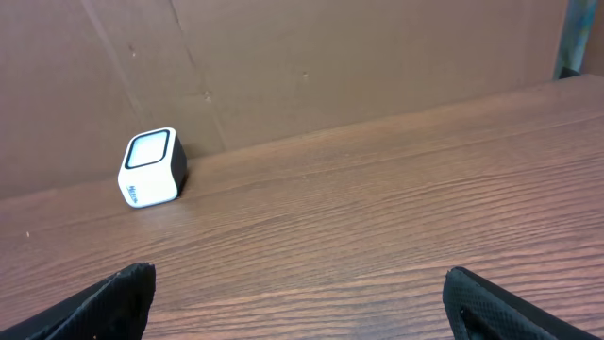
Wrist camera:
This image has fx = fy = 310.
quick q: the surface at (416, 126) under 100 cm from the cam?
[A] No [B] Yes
[B]
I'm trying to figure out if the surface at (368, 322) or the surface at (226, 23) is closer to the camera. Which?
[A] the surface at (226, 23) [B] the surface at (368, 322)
[B]
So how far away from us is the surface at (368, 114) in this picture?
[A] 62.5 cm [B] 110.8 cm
[A]
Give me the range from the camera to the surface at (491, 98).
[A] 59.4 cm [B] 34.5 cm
[A]
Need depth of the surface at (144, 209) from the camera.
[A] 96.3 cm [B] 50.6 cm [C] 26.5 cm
[B]
